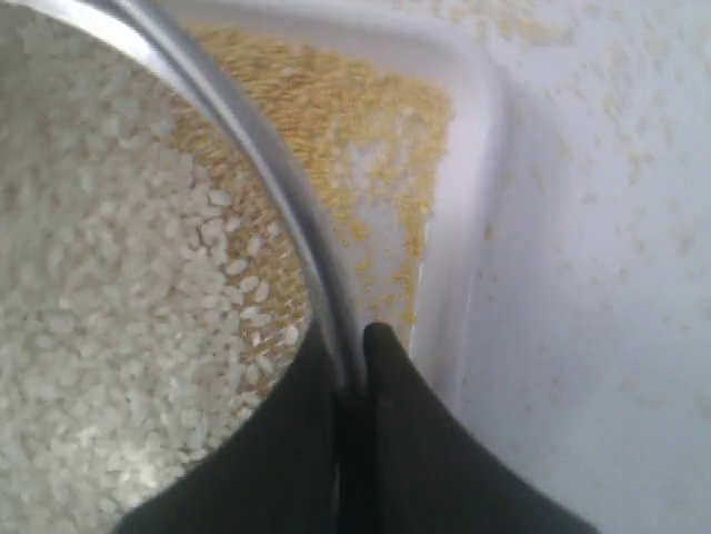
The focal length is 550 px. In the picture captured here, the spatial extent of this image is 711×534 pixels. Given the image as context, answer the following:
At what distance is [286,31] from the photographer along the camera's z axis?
180mm

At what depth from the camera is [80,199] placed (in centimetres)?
13.2

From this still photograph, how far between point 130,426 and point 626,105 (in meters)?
0.174

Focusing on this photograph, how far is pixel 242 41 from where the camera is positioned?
0.181 m

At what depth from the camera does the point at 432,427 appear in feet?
0.275

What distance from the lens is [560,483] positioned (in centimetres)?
18.9

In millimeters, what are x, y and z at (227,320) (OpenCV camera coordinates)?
(-31, 19, 136)

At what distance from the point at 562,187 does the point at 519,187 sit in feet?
0.046

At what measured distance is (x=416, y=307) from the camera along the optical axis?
0.186m

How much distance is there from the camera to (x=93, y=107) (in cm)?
13.1

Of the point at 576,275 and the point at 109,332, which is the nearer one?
the point at 109,332

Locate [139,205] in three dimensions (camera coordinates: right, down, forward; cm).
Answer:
(-5.2, -0.9, 13.3)

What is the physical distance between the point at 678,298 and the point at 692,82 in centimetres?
7.0

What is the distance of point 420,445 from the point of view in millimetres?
79

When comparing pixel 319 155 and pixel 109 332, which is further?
pixel 319 155

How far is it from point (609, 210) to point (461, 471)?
135 millimetres
